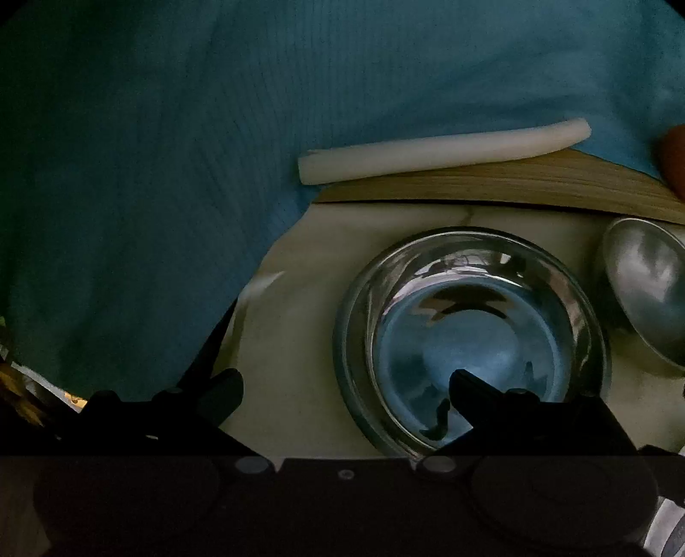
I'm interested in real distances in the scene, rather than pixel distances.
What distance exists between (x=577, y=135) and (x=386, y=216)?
0.166m

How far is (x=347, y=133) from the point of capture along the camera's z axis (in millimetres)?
177

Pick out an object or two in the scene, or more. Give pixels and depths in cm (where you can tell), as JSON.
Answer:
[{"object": "steel plate", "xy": [471, 339]}, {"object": "stick", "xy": [441, 150], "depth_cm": 16.9}]

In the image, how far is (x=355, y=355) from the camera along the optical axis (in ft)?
0.520

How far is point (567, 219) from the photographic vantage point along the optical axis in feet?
0.664

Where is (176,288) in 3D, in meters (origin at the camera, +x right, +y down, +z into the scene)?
(-0.070, -0.005, 0.124)

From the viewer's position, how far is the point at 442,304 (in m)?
0.179

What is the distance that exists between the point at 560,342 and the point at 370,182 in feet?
0.485

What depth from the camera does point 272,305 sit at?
0.202 m

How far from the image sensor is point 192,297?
134 millimetres

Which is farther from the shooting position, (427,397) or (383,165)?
(383,165)

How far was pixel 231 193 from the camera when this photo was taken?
5.58 inches

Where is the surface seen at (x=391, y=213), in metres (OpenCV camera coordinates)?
(0.035, -0.061, 0.218)

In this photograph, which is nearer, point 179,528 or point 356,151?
point 179,528

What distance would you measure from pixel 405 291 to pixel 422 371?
0.046 m

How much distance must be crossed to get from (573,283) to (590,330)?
0.029 metres

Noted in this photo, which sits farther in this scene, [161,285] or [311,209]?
[311,209]

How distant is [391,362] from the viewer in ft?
0.539
